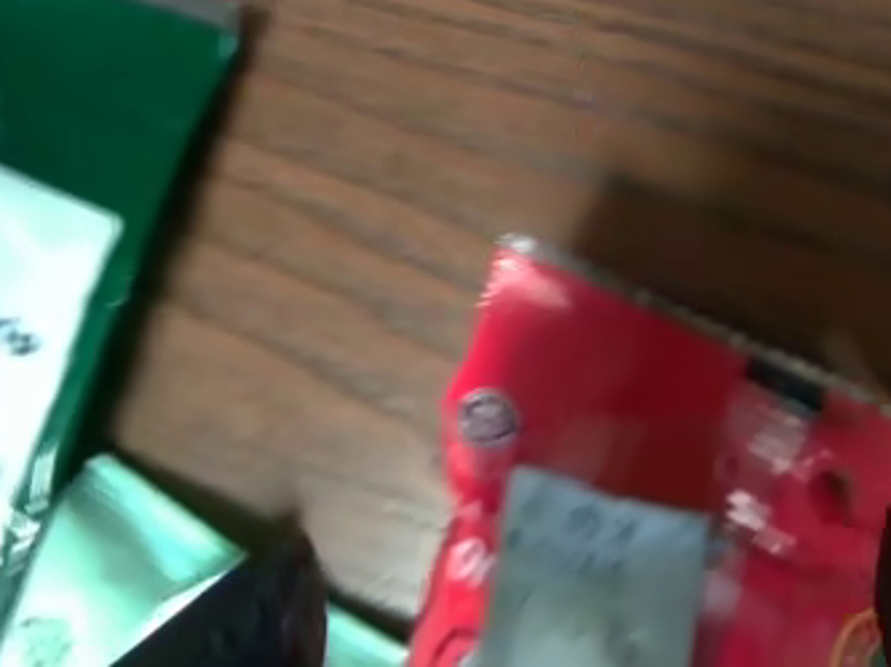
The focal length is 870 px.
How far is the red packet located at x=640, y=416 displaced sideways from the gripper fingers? Right by 0.3 inches
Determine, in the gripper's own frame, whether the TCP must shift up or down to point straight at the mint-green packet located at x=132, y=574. Down
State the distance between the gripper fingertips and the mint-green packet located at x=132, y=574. About 4.0 inches
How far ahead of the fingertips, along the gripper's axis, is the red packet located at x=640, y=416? About 1.1 inches
